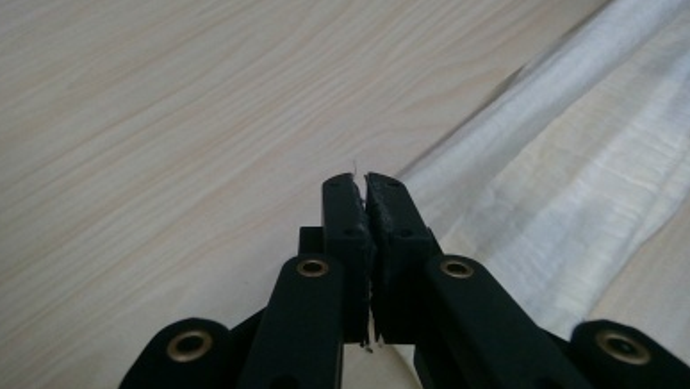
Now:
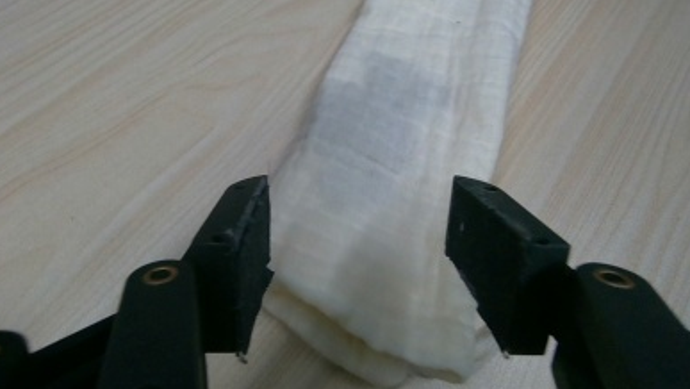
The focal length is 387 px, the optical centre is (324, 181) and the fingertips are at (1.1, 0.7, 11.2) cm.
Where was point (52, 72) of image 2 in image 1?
[230, 154]
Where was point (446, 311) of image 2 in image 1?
out of view
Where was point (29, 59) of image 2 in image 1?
[213, 143]
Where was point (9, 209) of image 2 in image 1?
[199, 270]
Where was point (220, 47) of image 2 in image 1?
[364, 139]
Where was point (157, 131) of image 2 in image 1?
[313, 212]
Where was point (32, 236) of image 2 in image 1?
[216, 295]
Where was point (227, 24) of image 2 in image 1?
[370, 118]
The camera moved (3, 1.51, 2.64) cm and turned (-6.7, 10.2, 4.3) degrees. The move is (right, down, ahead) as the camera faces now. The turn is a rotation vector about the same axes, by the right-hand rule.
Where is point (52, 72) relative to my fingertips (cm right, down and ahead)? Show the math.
Match in image 1: (230, 154)
Lens distortion: small
Without the rotation = (230, 154) rotated by (6.7, -10.2, -4.3) degrees = (147, 115)
Shift in x = 147 - 52 = 95 px
Pixels from centre = 147 - 324 = -177 px
Depth = (focal length · move right - pixels from centre · move ahead) / shift = (387 · 3 - (-177) · 2.64) / 95 = (1161 - (-467.28)) / 95 = 1628.28 / 95 = 17.1 cm
Right of the camera = (x - centre x) · depth / focal length = (52 - 324) · 17.1 / 387 = -12.0 cm
Down from the camera = (y - centre y) · depth / focal length = (72 - 181) · 17.1 / 387 = -4.8 cm
Offset = (right, down, depth) - fingertips = (-12.0, -4.8, 17.1) - (1.1, 0.7, 11.2) = (-13.1, -5.5, 5.9) cm
Between the fingers? no
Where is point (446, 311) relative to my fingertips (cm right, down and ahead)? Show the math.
Match in image 1: out of view, so can't triangulate
Depth by eye ≈ 12.8 cm
Right of the camera = (x - centre x) · depth / focal length = (446 - 324) · 12.8 / 387 = 4.0 cm
Down from the camera = (y - centre y) · depth / focal length = (311 - 181) · 12.8 / 387 = 4.3 cm
Offset = (right, down, depth) - fingertips = (4.0, 4.3, 12.8) - (1.1, 0.7, 11.2) = (2.9, 3.6, 1.6) cm
Between the fingers? no
